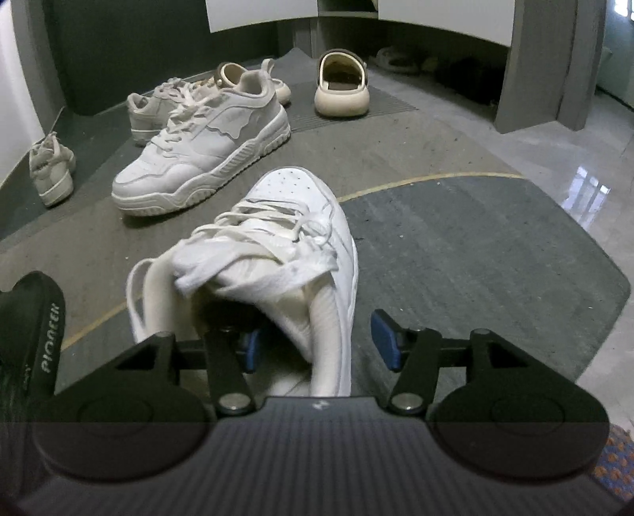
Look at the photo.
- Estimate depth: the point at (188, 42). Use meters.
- 0.819 m.
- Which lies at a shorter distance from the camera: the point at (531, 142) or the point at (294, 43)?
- The point at (531, 142).
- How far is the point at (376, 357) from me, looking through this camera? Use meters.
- 0.196 m.
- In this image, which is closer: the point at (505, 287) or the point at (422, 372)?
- The point at (422, 372).
